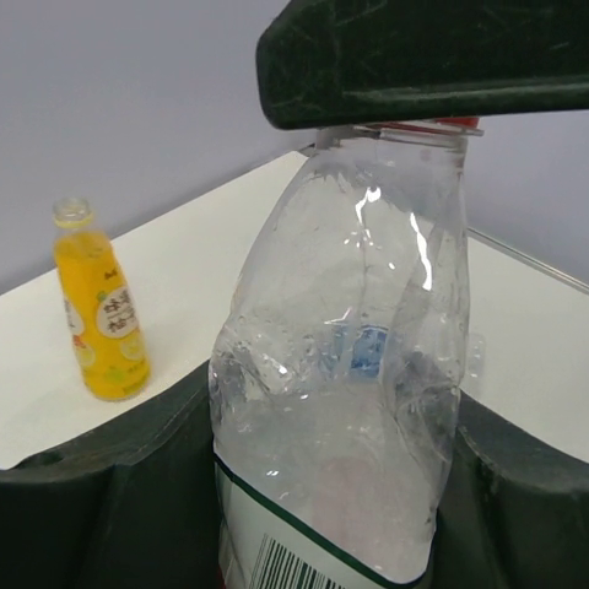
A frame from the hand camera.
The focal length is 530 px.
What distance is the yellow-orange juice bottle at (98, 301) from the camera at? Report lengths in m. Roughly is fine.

0.47 m.

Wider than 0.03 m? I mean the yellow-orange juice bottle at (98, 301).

Yes.

